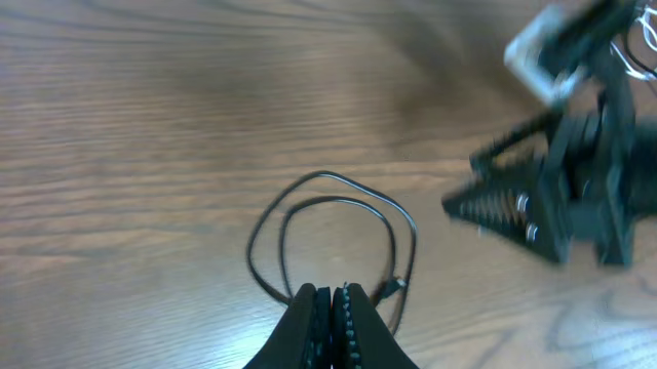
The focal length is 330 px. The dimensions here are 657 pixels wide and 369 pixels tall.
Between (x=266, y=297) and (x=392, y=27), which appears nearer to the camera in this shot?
(x=266, y=297)

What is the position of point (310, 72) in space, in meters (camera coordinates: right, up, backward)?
(-0.022, 0.121, -0.359)

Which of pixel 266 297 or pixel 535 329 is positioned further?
pixel 535 329

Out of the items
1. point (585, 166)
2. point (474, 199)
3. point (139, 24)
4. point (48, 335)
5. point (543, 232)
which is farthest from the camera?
point (139, 24)

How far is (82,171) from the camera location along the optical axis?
287 mm

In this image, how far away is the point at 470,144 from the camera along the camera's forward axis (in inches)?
15.71

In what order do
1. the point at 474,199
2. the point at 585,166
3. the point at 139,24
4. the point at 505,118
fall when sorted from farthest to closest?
the point at 505,118 > the point at 139,24 > the point at 474,199 > the point at 585,166

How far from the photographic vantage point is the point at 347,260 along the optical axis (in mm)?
337

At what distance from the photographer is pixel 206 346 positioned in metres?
0.291

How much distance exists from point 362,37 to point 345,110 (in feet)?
0.307

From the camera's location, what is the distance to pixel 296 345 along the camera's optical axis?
0.061 metres

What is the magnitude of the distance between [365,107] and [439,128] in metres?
0.094

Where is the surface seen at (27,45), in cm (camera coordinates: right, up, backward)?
(-26.7, 12.3, -29.1)

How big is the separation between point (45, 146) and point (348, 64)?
0.297 meters

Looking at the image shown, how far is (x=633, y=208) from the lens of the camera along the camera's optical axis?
168 mm

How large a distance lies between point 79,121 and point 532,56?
13.76 inches

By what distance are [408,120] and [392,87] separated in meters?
0.042

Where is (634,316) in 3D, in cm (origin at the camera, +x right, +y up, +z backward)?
(39.0, -16.9, -42.5)

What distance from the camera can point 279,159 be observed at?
13.19 inches

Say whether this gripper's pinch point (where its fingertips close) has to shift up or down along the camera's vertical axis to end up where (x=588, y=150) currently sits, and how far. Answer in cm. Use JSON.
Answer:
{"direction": "up", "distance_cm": 5.2}

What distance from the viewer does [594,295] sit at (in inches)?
16.27

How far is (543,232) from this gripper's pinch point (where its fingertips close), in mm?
150

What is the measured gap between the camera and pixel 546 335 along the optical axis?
0.386 m

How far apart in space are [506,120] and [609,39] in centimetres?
28.0

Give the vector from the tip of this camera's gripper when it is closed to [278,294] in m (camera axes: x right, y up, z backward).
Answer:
(-0.048, -0.070, -0.219)

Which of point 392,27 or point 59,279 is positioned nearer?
point 59,279

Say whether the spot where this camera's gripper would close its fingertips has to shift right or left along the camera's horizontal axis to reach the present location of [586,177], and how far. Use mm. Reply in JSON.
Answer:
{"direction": "right", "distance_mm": 126}
